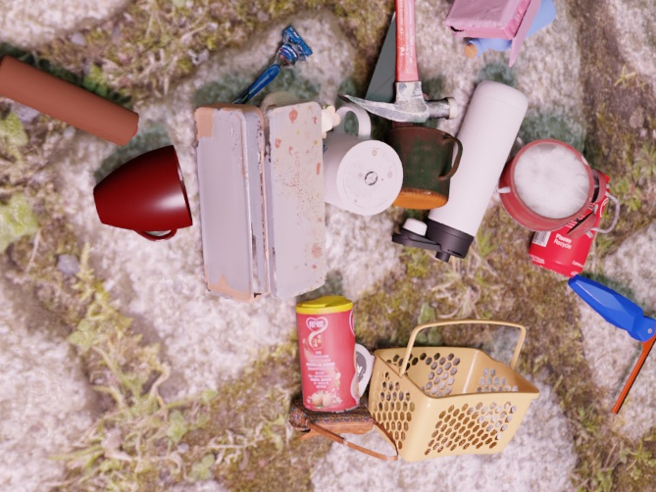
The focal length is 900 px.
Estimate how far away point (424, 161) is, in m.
1.01
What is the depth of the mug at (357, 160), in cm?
102.1
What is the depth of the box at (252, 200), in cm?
98.1
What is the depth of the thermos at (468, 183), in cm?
112.0
